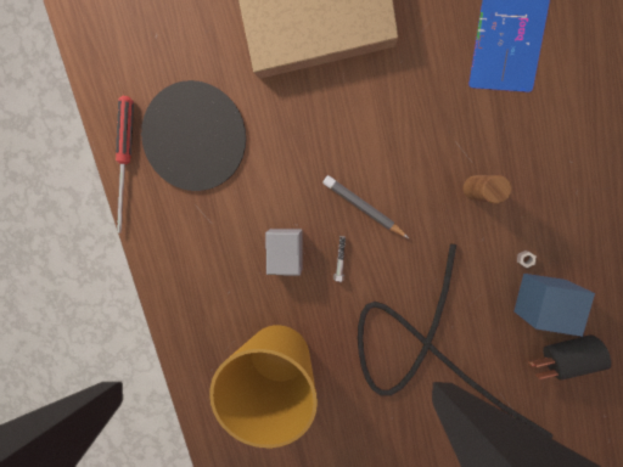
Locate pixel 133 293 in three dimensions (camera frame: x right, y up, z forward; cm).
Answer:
(-70.7, -23.9, 139.0)

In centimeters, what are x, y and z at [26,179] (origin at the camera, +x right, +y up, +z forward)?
(-110.1, 20.9, 135.1)

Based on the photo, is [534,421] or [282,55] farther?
[534,421]

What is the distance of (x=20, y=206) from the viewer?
1372mm

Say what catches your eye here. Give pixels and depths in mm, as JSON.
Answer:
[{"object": "block", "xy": [284, 252], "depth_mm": 324}, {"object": "coaster", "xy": [194, 135], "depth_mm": 335}, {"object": "bolt", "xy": [340, 260], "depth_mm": 339}, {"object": "cylinder", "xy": [487, 189], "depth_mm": 278}, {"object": "cup", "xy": [267, 389], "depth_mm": 356}, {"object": "box", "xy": [314, 32], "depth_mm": 294}]

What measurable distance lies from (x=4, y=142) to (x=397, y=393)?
1.671m

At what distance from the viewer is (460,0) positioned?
0.300m

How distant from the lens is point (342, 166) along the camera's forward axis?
331 millimetres

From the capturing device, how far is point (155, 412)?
4.826 feet

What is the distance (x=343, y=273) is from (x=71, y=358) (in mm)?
1597

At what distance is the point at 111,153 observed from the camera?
0.349 meters

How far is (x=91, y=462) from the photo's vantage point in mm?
1541

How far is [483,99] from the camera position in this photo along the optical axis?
31.1cm

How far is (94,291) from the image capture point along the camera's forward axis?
4.605ft

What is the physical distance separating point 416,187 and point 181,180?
22.6 centimetres

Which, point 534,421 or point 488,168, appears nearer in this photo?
point 488,168

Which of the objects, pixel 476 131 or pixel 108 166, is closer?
pixel 476 131

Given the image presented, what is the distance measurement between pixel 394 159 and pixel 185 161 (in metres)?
0.200
